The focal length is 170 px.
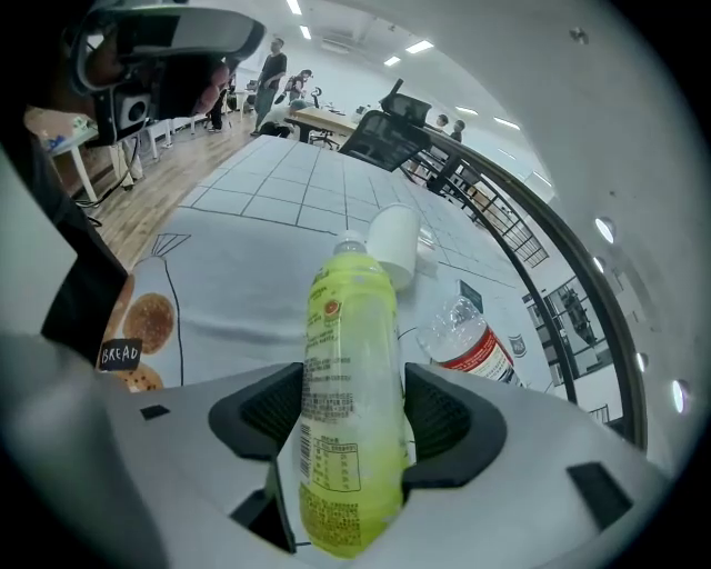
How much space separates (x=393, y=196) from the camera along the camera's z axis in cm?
37.5

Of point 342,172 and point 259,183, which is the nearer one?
point 259,183

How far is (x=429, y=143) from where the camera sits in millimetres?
740

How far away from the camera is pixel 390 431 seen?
6.1 cm

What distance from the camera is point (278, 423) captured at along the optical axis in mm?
65

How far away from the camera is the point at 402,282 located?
0.594ft

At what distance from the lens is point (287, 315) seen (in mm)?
134

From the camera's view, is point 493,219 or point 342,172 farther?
point 493,219

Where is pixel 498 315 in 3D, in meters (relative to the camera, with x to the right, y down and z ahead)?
(0.290, 0.067, 0.268)

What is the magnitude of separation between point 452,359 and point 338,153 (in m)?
0.56

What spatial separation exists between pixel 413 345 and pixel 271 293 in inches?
5.75

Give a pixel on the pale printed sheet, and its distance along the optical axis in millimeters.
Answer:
(244, 277), 137 millimeters

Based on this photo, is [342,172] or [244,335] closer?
[244,335]

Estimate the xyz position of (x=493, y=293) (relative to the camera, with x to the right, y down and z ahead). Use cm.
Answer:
(31.3, 2.8, 30.6)

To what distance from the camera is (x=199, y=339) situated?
0.315 ft

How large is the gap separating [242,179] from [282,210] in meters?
0.10

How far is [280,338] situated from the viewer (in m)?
0.12

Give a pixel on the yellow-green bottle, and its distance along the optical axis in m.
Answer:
[346,300], 0.092 m

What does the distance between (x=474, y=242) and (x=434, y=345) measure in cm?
44.4

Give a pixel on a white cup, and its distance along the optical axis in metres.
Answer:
[396,239], 0.175 metres

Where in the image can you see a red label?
(473, 348)
